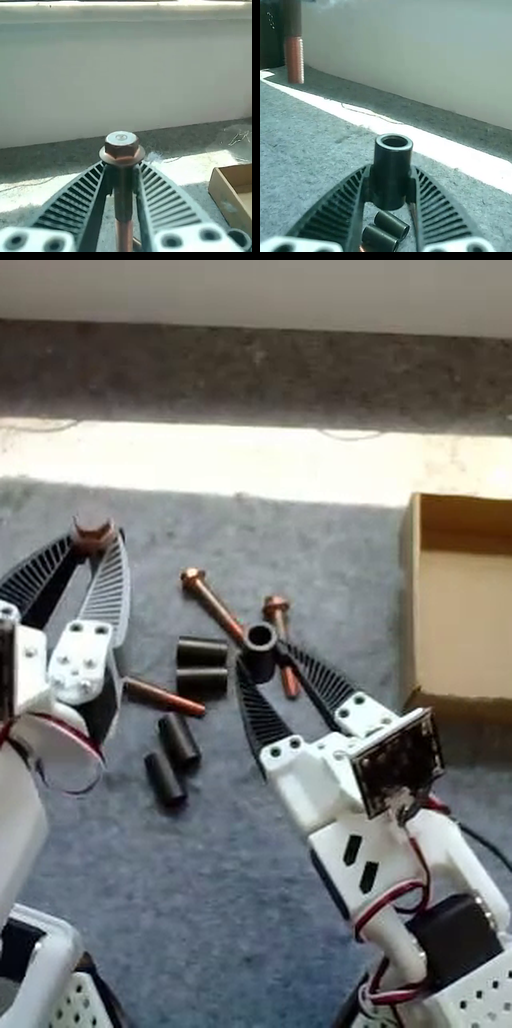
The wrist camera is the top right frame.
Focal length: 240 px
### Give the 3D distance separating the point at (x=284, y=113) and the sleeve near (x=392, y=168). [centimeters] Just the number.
41.6

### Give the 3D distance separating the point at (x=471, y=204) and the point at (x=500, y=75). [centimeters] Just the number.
25.4

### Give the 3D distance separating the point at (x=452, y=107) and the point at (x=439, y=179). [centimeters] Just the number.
22.4

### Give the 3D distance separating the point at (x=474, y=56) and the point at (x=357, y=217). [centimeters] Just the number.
41.8

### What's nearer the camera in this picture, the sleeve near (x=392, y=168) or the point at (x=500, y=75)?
sleeve near (x=392, y=168)

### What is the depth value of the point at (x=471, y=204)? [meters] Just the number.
0.282

